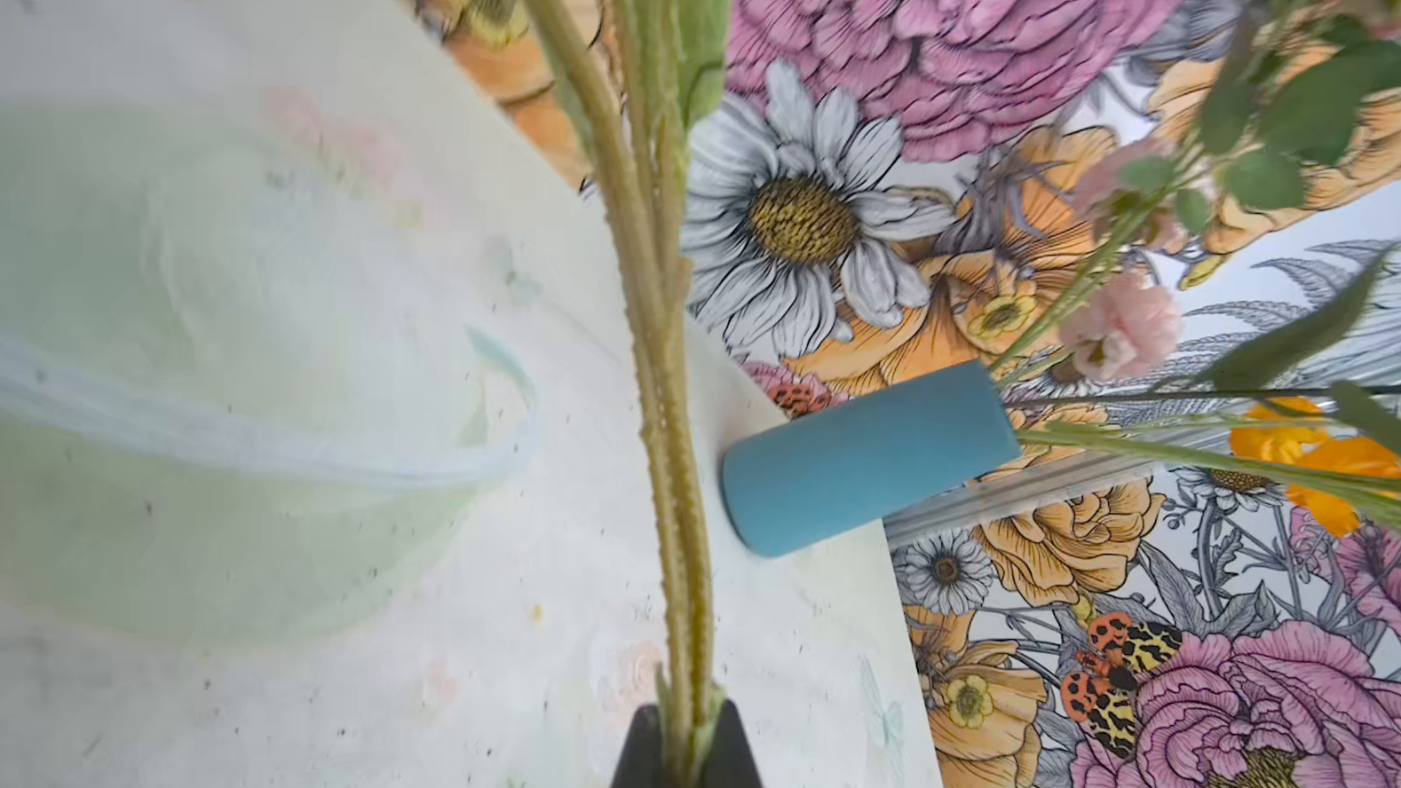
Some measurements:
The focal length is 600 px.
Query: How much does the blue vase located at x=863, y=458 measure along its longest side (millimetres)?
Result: 215
